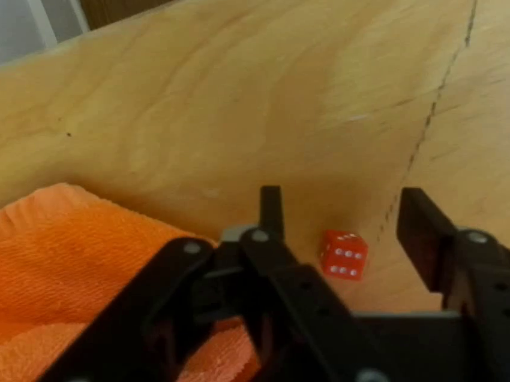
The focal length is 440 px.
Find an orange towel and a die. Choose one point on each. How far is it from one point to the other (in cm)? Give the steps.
Orange towel: at (53, 263), depth ~ 17.1 cm
Die: at (345, 255), depth ~ 16.9 cm
Gap across the image ~ 11.4 cm
Depth gap = 17.1 - 16.9 = 0.2 cm
Distance = sqrt(gap across the image**2 + depth gap**2) = sqrt(11.4**2 + 0.2**2) = 11.4 cm
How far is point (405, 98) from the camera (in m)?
0.175
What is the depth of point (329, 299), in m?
0.091
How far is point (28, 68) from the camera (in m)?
0.170
